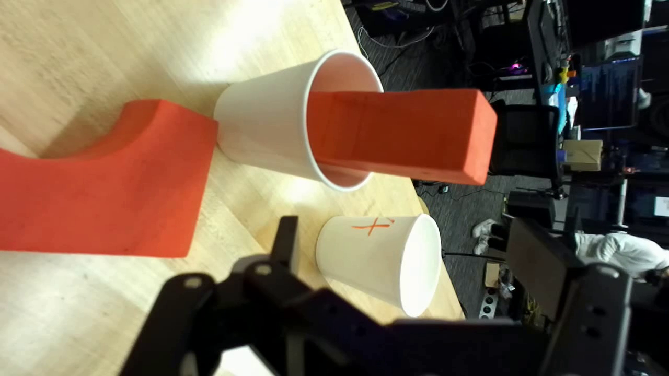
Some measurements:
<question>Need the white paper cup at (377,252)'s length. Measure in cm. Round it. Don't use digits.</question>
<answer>Eleven centimetres</answer>
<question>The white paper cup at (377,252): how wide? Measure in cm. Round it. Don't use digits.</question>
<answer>Seven centimetres</answer>
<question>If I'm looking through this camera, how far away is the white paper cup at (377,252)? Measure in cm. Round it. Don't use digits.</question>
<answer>Thirty centimetres</answer>
